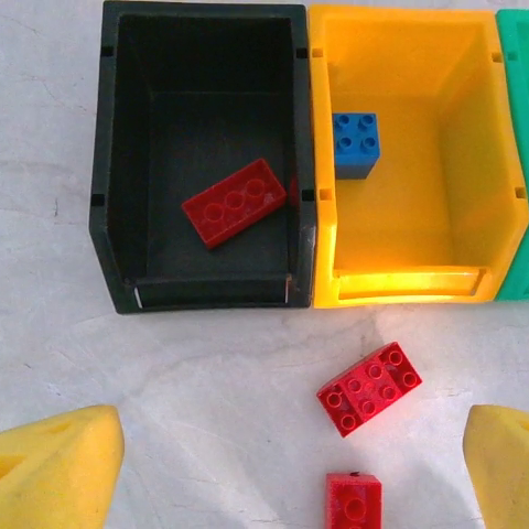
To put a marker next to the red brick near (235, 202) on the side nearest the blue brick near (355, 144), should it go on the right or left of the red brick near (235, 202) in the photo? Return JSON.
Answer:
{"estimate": "right"}
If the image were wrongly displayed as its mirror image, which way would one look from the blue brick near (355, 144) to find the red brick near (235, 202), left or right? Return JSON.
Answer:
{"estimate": "right"}
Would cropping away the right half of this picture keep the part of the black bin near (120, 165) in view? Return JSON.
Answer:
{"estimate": "yes"}
